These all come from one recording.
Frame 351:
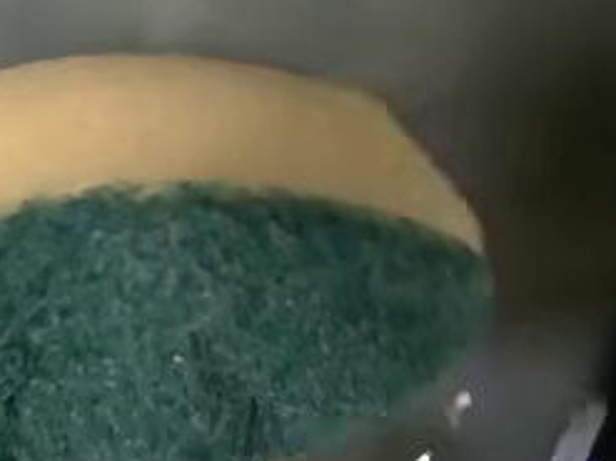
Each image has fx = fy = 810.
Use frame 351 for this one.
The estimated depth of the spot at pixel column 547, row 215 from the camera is one hundred eleven millimetres.
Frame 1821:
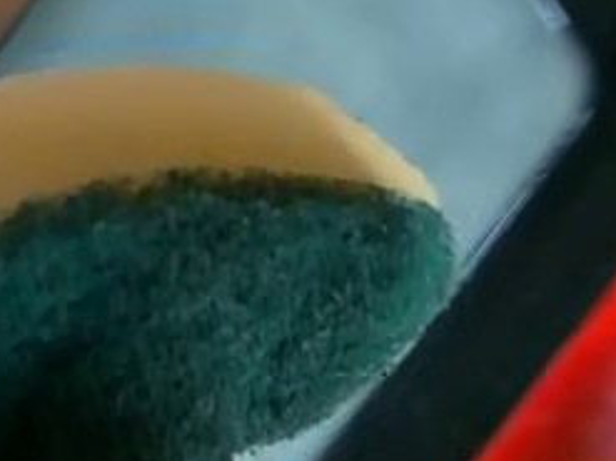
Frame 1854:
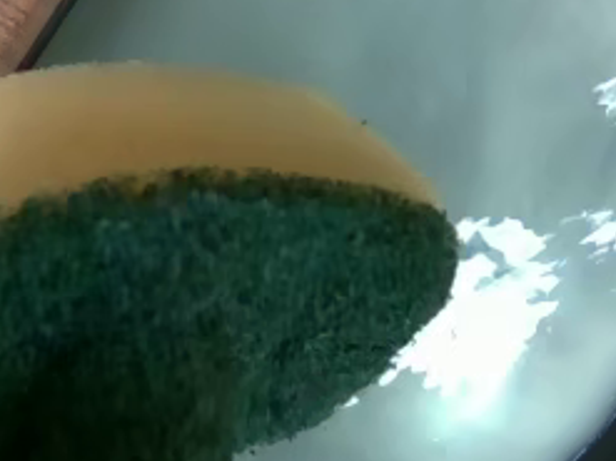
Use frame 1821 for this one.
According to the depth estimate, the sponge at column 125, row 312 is seventy millimetres from the camera.
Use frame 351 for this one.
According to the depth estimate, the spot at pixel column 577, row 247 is one hundred fourteen millimetres from the camera.
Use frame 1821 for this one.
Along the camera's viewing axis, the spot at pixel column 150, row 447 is seventy-one millimetres out.
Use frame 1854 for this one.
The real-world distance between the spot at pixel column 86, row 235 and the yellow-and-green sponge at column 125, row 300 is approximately eight millimetres.
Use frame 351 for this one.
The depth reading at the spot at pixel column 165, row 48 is ninety-three millimetres.
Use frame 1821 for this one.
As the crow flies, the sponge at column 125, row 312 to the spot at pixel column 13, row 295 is ten millimetres.
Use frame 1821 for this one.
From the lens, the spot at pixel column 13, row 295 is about sixty-five millimetres away.
